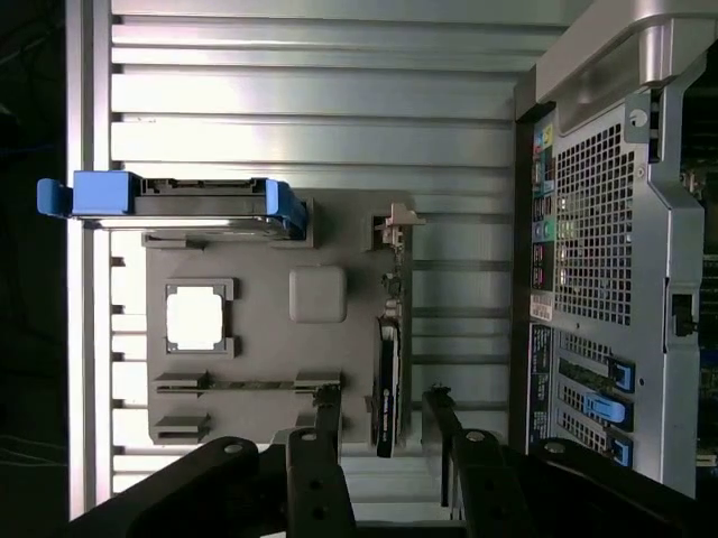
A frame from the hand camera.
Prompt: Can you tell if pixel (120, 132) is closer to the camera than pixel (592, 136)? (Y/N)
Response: N

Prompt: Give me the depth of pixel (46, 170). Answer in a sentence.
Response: The depth is 121 cm.

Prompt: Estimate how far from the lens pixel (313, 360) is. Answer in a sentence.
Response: Its depth is about 36 cm.

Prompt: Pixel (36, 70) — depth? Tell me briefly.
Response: Estimated at 121 cm.

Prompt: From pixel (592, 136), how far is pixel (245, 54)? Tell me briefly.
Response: approx 27 cm

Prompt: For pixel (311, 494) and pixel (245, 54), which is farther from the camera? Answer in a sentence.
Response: Pixel (245, 54) is further away.

